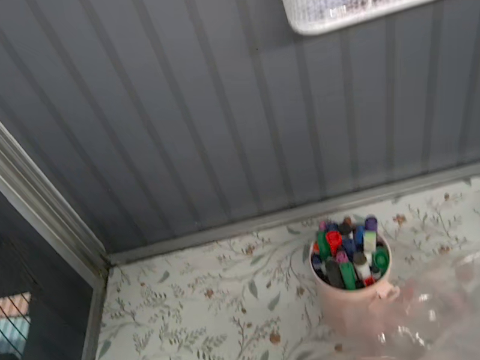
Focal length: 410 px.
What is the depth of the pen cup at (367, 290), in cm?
47.2
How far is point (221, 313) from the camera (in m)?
0.604
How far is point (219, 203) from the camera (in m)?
0.691
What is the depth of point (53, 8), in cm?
45.2
